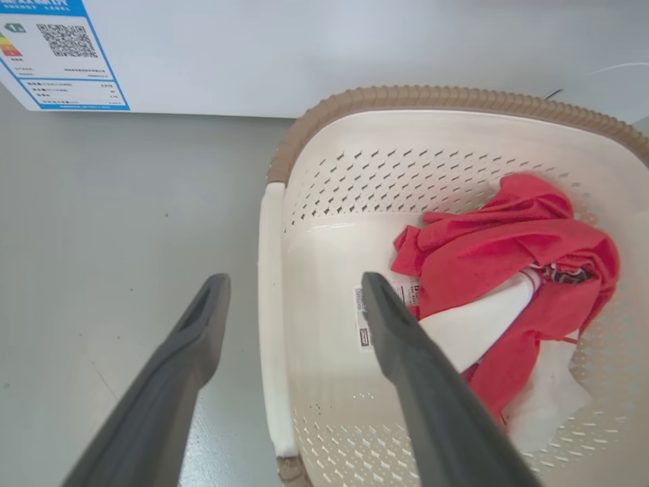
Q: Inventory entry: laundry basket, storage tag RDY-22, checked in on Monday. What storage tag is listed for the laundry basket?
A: The storage tag listed for the laundry basket is RDY-22.
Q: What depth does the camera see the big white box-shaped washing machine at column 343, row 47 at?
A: roughly 0.218 m
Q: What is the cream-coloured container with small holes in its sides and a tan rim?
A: A laundry basket
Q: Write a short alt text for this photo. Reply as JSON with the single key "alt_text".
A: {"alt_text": "A gripper reaching toward a pale laundry basket holding red and white fabric, beside a white appliance."}
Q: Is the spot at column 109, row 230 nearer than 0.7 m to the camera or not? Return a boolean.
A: true
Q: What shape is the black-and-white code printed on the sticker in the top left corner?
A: The printed code is square.
